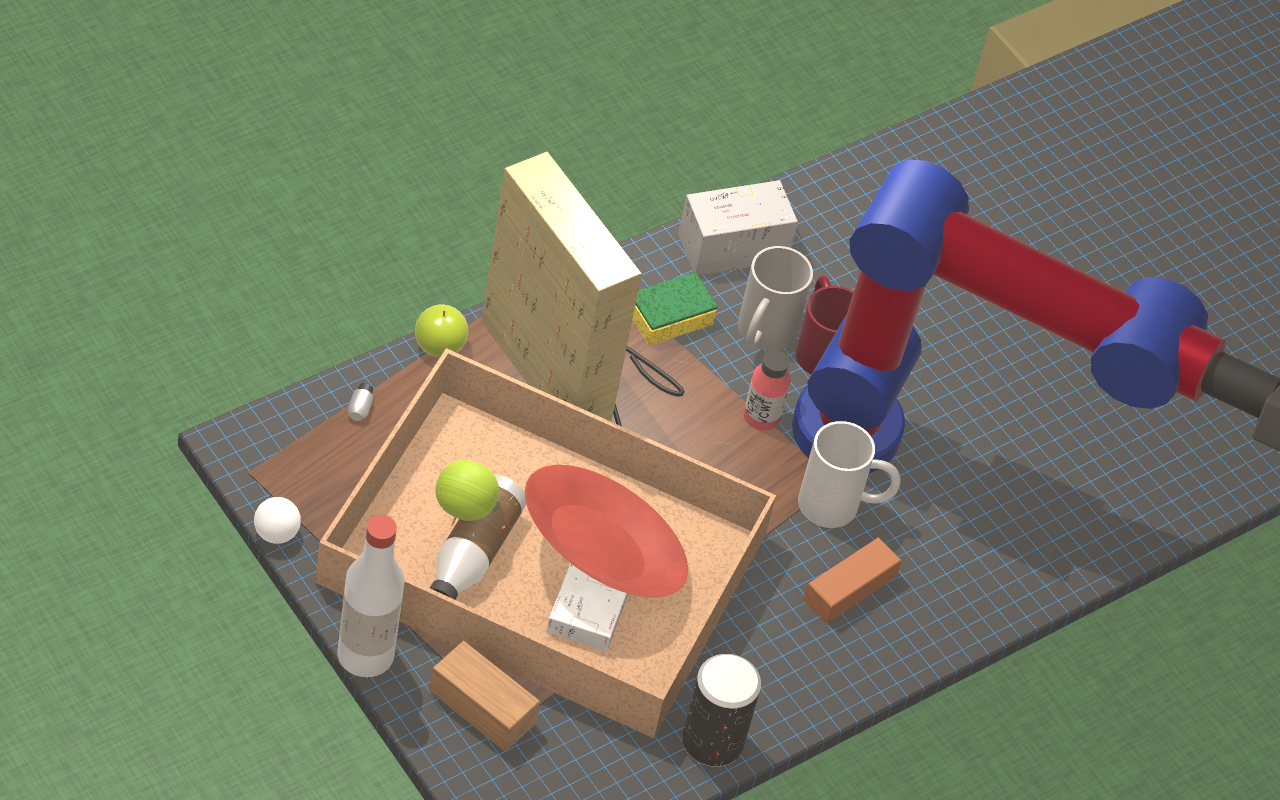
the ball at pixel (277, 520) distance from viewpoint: 13 ft
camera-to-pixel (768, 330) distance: 13 ft
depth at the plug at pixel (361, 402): 13 ft
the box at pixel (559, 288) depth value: 13 ft
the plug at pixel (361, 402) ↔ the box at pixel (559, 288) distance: 1 ft
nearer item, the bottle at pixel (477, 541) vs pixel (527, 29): the bottle at pixel (477, 541)
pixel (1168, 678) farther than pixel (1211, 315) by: 3 ft
